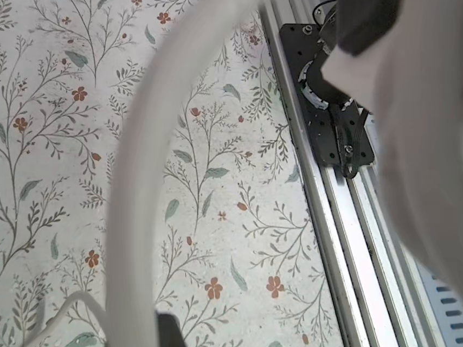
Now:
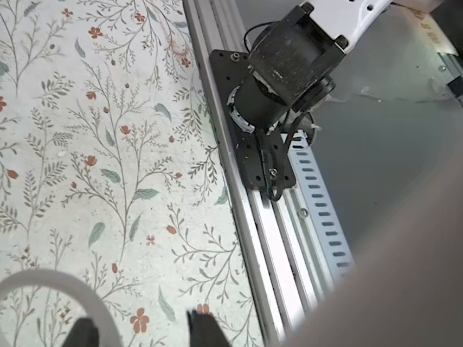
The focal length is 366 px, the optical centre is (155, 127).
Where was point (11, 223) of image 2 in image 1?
[97, 200]
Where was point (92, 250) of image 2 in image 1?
[169, 224]
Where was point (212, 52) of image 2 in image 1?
[283, 27]
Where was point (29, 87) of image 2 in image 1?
[105, 76]
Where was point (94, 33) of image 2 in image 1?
[162, 18]
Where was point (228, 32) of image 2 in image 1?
[300, 3]
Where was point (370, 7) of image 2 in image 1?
moved
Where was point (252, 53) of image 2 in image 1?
[325, 25]
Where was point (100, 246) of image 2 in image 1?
[175, 221]
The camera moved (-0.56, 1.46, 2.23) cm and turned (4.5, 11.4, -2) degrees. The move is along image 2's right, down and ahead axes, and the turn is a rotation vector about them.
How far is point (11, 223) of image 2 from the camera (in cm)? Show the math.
In image 1: (97, 200)
Lens distortion: small, but non-square pixels can throw off triangulation
Estimated depth ~ 33.4 cm
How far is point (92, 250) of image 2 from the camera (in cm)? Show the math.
In image 1: (169, 224)
Lens distortion: small, but non-square pixels can throw off triangulation
Estimated depth ~ 34.2 cm
